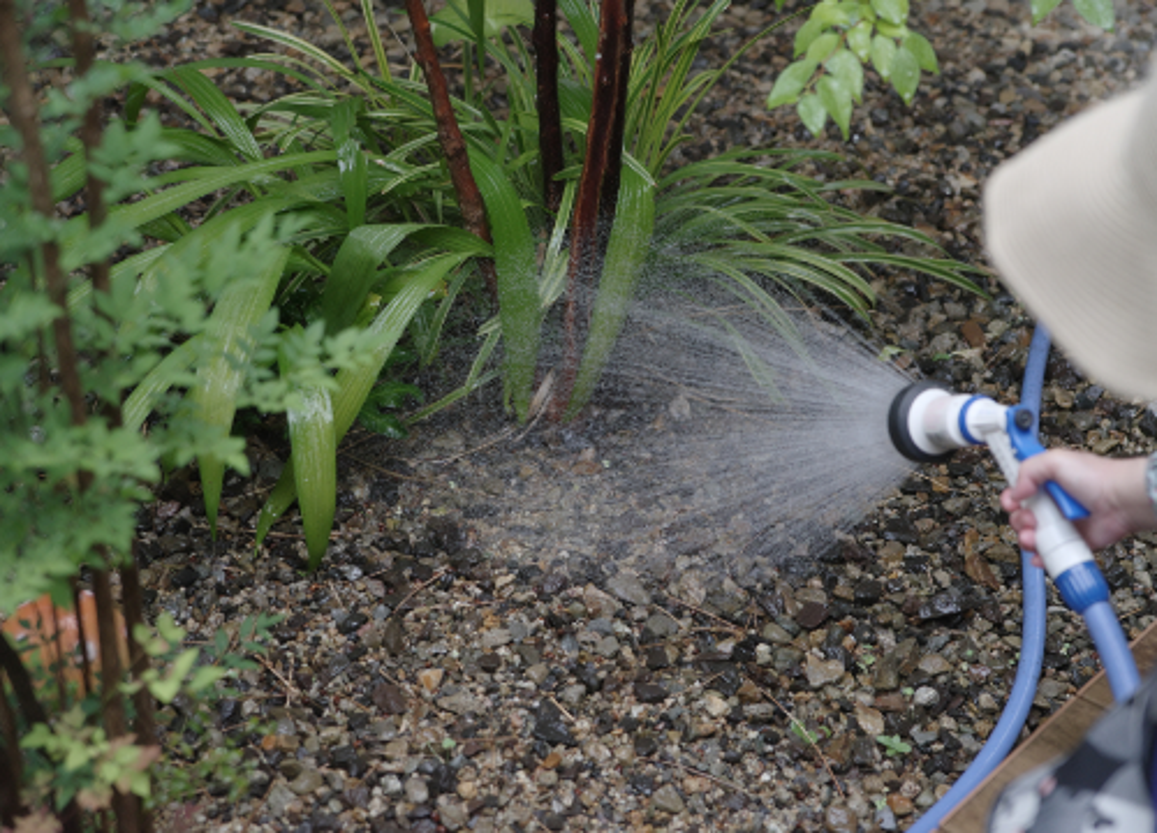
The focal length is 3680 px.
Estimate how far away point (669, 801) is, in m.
2.936
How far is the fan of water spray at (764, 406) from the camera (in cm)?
327.9
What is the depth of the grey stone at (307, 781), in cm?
292.7
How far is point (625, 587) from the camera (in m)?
3.125
